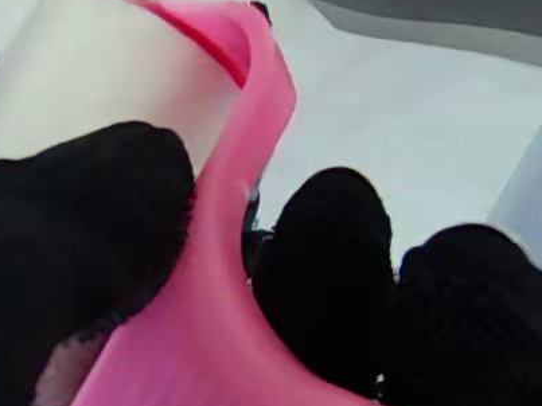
Prompt: What depth would a depth sensor at the camera report for the spot at 45,249, in centimeters?
Response: About 8.1 centimeters

Prompt: What's the camera depth reading for the spot at 480,65, in centimeters?
Response: About 62.7 centimeters

Prompt: How far back from the lens is the spot at 238,179, in centimeters?
Response: About 12.1 centimeters

Prompt: Is it the spot at 94,270 or the spot at 436,43 that's closer to the camera?
Response: The spot at 94,270

Prompt: depth of the spot at 393,135
[centimeters]
Response: About 67.4 centimeters

Prompt: Tell me how far it is between the spot at 393,135 and the spot at 94,270. [centimeters]
Response: About 60.6 centimeters

Prompt: Work out how far the spot at 96,301 is from the camera's viewpoint. [centimeters]
Response: About 8.6 centimeters

